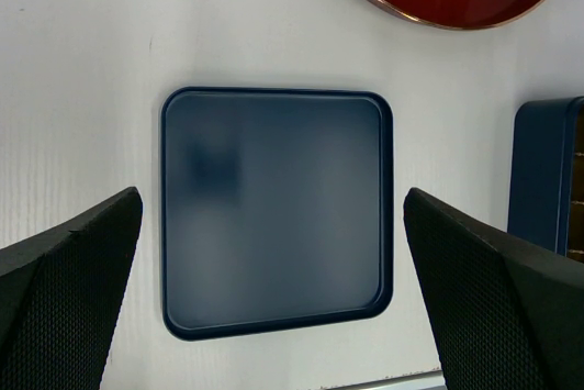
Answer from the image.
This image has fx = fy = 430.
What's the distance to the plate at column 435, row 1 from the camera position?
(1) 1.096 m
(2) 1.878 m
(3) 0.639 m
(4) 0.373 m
(4)
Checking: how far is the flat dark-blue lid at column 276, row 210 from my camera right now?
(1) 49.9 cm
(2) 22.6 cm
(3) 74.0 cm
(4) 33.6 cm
(4)
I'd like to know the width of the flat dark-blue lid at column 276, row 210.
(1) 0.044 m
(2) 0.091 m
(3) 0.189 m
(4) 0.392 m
(3)
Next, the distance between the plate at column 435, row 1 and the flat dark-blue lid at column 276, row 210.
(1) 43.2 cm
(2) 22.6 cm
(2)
